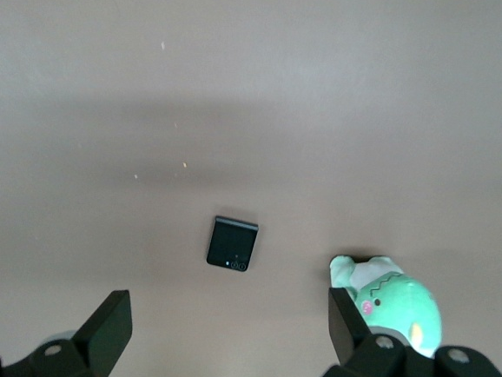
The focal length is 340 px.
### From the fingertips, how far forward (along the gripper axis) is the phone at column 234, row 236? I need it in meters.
about 0.374m

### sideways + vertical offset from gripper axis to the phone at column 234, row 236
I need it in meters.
0.015m to the left / 0.088m down

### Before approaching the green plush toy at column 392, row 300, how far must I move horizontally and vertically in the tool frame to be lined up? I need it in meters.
0.184m to the right / 0.125m down

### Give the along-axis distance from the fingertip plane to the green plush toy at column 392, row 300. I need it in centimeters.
about 22.9cm

